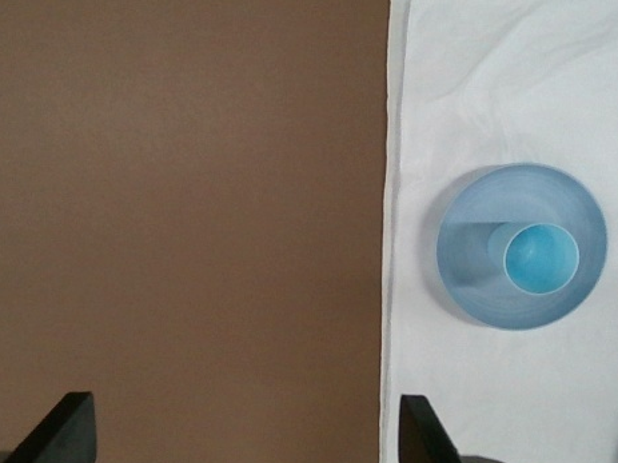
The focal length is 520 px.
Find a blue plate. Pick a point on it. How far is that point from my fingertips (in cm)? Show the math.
Where the fingertips would meet: pixel (246, 425), depth ≈ 16.4 cm
Blue plate: pixel (517, 191), depth ≈ 60.5 cm
Forward = object depth - fingertip depth = 60.5 - 16.4 = 44.1 cm
Right of the fingertips ≈ 29.0 cm
Down from the fingertips ≈ -10.7 cm
Total distance = √(forward² + right² + down²) = √(44.1² + 29.0² + (-10.7)²) = 53.9 cm
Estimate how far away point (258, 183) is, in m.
0.624
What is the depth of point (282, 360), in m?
0.645
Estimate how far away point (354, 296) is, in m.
0.632
